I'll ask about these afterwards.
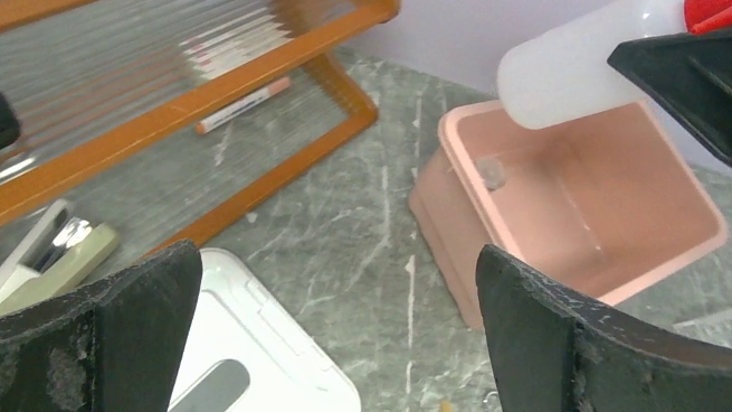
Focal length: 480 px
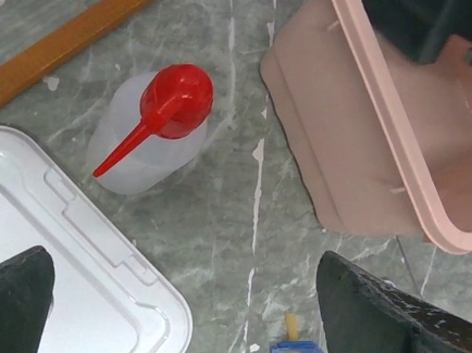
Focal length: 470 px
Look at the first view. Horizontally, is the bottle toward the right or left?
right

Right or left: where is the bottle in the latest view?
left

